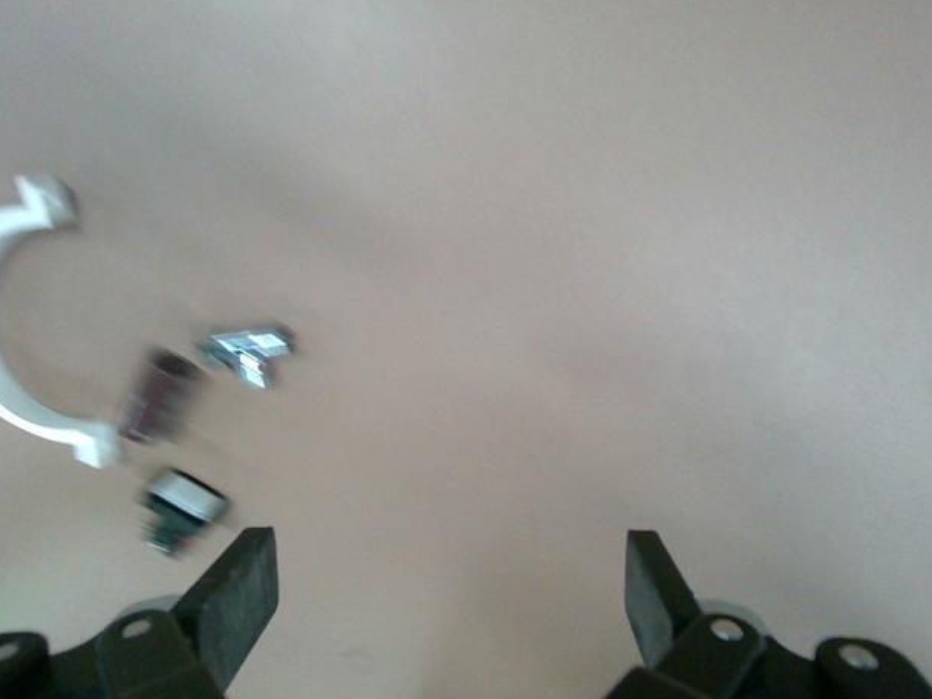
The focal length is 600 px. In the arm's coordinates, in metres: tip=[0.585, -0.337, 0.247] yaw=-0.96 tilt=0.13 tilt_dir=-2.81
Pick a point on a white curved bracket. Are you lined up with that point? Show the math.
White curved bracket: at (46, 208)
Spot straight below the gripper: (486, 351)
Offset right in the picture ≈ -0.285 m
Offset up in the picture ≈ 0.103 m
Picture right, in the arm's axes = (cos(yaw), sin(yaw)) = (cos(-0.96), sin(-0.96)) = (0.574, -0.819)
Picture up, in the arm's axes = (-sin(yaw), cos(yaw)) = (0.819, 0.574)
Move = offset right · picture right + offset up · picture up = -0.285 · (0.574, -0.819) + 0.103 · (0.819, 0.574) = (-0.079, 0.293) m
New position = tip + move = (0.585, -0.337) + (-0.079, 0.293) = (0.506, -0.044) m
Length of the move = √((-0.079)² + 0.293²) = 0.303 m
Lined up (within 0.02 m)? 0.303 ≥ 0.02, so no
